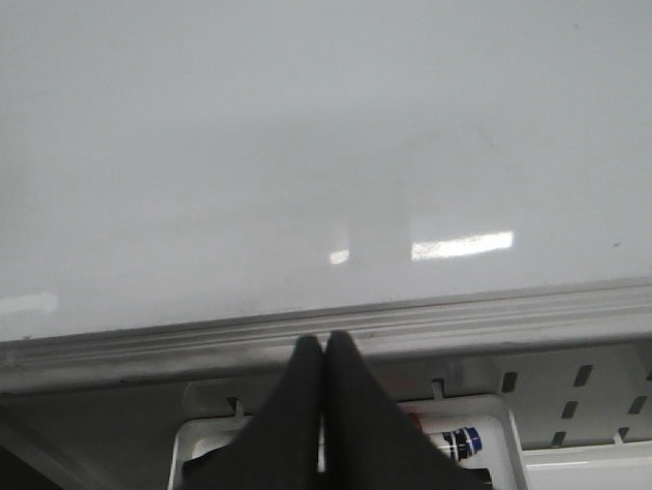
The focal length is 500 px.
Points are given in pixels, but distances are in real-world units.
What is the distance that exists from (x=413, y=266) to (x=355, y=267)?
0.80 inches

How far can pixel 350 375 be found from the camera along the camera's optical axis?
9.3 centimetres

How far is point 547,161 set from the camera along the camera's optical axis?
16.7 cm

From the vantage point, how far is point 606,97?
16.3 cm

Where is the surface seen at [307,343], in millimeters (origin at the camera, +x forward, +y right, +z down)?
(108, -4, 21)

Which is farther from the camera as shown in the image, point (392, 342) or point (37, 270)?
point (37, 270)

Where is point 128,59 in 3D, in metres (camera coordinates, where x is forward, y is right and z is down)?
(0.183, -0.071, -0.067)

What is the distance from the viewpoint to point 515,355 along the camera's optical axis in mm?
168

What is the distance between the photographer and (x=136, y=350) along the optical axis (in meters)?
0.184

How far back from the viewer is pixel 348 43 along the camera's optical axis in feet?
0.566

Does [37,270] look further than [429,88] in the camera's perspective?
Yes

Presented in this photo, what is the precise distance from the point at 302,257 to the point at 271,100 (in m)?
0.057

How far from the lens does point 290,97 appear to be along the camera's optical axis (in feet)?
0.581

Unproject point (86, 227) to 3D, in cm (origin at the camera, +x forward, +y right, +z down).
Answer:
(19.1, -9.0, -0.6)

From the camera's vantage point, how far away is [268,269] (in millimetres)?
185

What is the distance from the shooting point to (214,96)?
0.181 metres

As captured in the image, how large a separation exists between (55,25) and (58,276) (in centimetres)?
9.3

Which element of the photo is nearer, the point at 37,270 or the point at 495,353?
the point at 495,353

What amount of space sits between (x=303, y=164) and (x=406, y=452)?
12.4 cm

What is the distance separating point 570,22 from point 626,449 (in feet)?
0.988

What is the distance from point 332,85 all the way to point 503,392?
213mm
